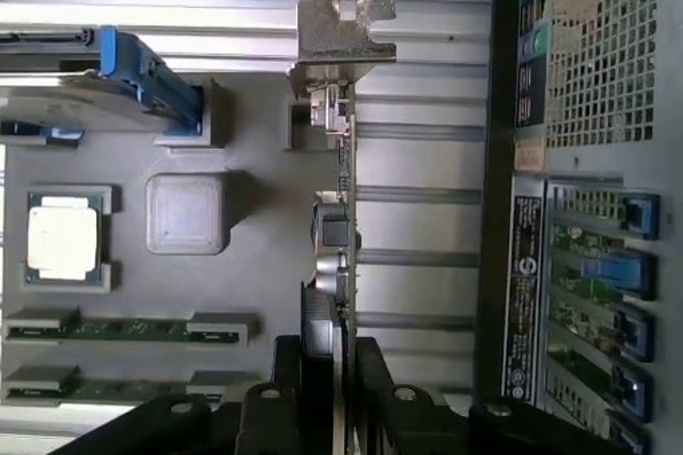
Q: Point to a chip. Write "not visible" for anything that's not in the picture.
A: (66, 236)
